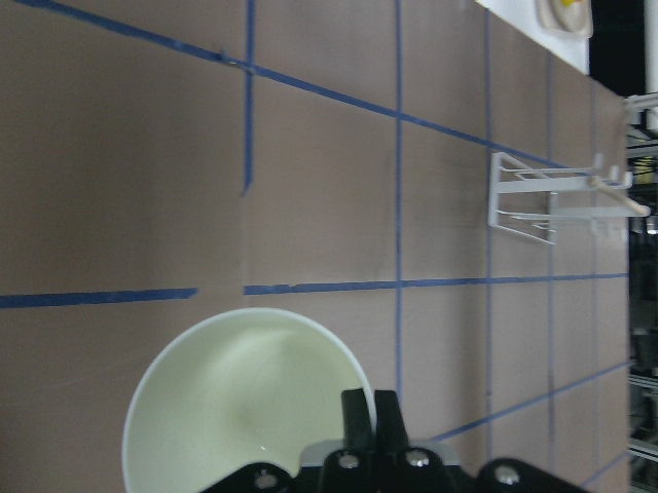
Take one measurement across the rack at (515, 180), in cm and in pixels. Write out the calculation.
Physical span ≈ 26.2 cm
Edges: (490, 197), (635, 201)
Apparent span = √((635 - 490)² + (201 - 197)²) = 145 px
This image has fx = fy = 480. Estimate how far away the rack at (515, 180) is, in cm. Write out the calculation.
Distance = focal length × physical span / apparent span = 480 × 26.2 / 145 = 86.7 cm
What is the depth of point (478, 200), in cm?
80.3
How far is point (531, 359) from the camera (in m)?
0.929
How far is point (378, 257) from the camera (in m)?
0.644
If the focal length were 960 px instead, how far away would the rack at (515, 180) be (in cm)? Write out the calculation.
Distance = focal length × physical span / apparent span = 960 × 26.2 / 145 = 173.5 cm
